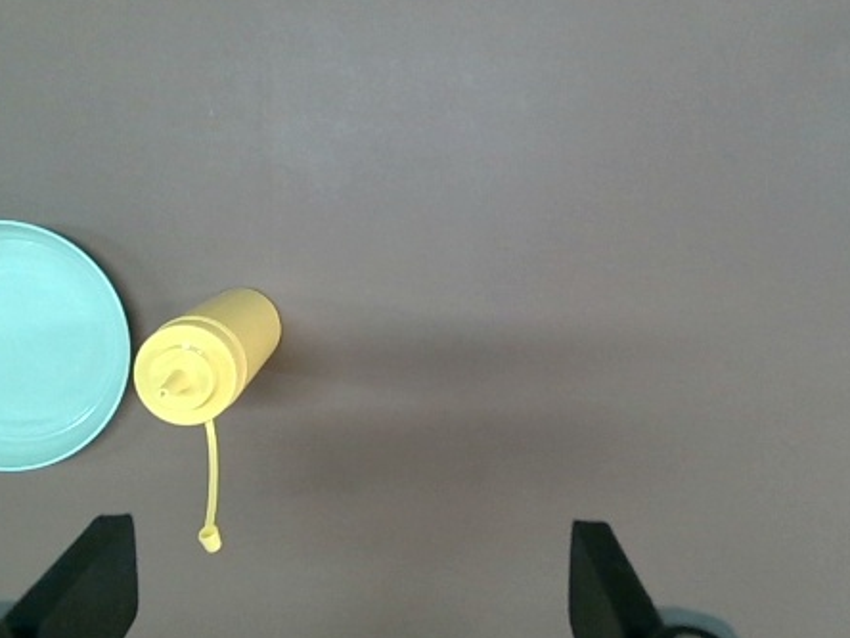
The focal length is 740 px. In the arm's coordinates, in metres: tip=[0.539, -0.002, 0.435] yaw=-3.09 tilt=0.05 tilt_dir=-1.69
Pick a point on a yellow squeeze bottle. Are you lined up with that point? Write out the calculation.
Yellow squeeze bottle: at (201, 357)
Where the gripper would land: (385, 309)
Offset right in the image ≈ -0.103 m
Offset up in the image ≈ -0.006 m
Image right, in the arm's axes = (cos(yaw), sin(yaw)) = (cos(-3.09), sin(-3.09)) = (-0.999, -0.052)
Image up, in the arm's axes = (-sin(yaw), cos(yaw)) = (0.052, -0.999)
Move = offset right × image right + offset up × image up = -0.103 × (-0.999, -0.052) + (-0.006) × (0.052, -0.999) = (0.103, 0.011) m
Target = tip + move = (0.539, -0.002) + (0.103, 0.011) = (0.642, 0.009) m
Length of the move = √(0.103² + 0.011²) = 0.104 m
Lined up (within 0.02 m)? 0.104 ≥ 0.02, so no
